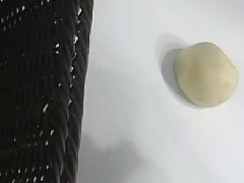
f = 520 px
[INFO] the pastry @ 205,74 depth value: 61 cm
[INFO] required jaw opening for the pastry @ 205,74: 8 cm
